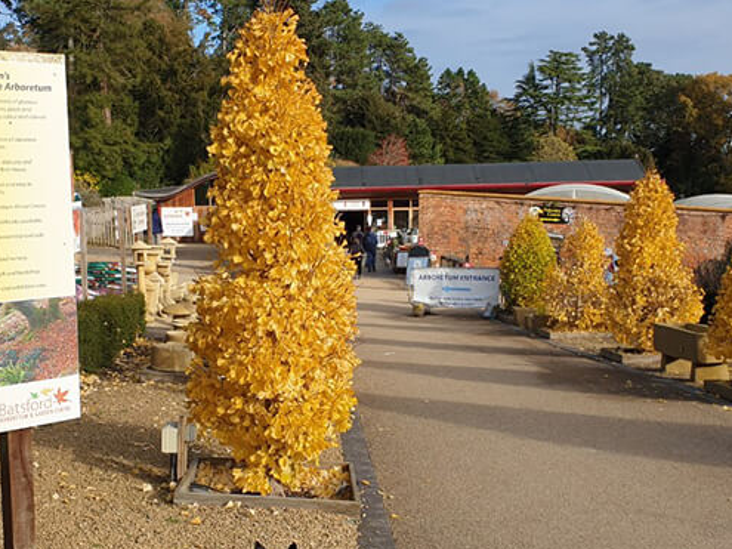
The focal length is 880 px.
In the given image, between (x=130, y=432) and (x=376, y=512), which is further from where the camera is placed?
(x=130, y=432)

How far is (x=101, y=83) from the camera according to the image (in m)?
51.9

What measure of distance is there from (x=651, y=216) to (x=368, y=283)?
14158mm

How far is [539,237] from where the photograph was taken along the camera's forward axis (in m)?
18.7

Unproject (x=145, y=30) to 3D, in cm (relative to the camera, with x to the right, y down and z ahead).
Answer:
(-1434, -1583, 5712)

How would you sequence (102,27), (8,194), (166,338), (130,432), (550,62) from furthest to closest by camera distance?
(550,62), (102,27), (166,338), (130,432), (8,194)

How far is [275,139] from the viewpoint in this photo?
601 cm

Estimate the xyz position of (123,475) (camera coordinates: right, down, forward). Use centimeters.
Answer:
(-185, 154, 658)

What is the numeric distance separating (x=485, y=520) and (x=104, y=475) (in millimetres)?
2863

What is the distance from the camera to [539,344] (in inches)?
601

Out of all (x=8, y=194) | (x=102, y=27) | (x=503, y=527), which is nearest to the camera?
(x=8, y=194)

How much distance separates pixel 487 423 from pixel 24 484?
5468 mm

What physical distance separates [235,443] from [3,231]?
8.10ft

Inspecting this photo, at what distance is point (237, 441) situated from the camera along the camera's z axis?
6.11 meters

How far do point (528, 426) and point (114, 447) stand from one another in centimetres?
410

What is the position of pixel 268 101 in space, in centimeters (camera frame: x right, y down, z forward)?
(-68, -120, 613)

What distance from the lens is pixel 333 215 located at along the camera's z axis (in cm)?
633

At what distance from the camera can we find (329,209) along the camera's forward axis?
6279 millimetres

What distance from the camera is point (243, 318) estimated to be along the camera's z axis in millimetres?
5948

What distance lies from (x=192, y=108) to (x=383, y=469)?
5347 cm

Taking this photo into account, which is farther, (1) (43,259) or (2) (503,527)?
(2) (503,527)

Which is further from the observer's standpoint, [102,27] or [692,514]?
[102,27]

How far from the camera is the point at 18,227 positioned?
4.32m
